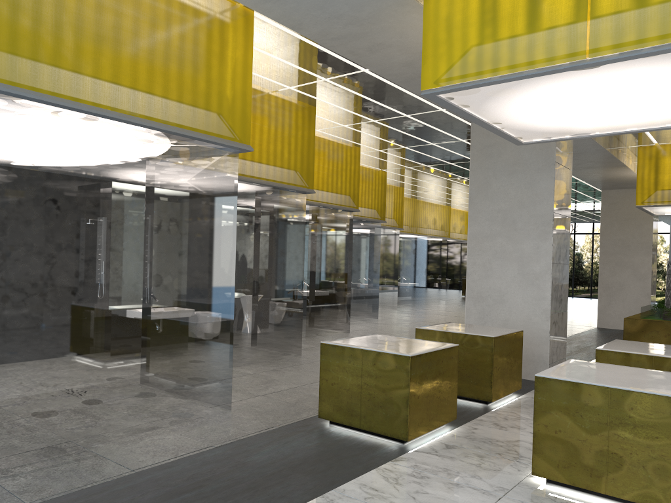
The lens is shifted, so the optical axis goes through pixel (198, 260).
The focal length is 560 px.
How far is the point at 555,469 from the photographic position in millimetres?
5698

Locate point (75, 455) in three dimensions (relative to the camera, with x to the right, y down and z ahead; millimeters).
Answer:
(-1402, 2189, 6259)

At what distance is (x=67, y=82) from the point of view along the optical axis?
610cm

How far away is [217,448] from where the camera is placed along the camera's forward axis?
261 inches

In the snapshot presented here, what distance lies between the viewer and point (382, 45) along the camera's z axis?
26.1 feet

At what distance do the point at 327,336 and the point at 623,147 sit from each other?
10082 millimetres

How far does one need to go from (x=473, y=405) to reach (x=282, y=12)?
6768mm

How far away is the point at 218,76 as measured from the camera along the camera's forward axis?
25.5 ft

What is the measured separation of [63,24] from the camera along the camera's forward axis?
6.06 metres

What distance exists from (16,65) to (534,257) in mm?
10401

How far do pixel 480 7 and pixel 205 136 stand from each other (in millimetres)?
3481

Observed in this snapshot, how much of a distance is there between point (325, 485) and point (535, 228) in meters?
8.35

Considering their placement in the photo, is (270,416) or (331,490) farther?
(270,416)

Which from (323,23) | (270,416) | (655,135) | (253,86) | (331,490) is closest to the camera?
(331,490)

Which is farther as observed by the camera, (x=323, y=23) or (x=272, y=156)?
(x=272, y=156)

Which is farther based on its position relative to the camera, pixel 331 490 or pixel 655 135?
pixel 655 135

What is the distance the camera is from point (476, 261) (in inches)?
474

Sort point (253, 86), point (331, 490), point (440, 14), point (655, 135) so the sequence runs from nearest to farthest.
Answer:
point (331, 490)
point (440, 14)
point (253, 86)
point (655, 135)

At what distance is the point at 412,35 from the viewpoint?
7561mm

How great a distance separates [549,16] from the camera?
5282 millimetres

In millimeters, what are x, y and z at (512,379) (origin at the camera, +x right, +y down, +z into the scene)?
(5375, 2055, 9612)

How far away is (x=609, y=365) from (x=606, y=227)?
62.2ft

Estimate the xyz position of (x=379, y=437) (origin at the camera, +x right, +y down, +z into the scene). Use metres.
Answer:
(2.30, 2.29, 7.20)
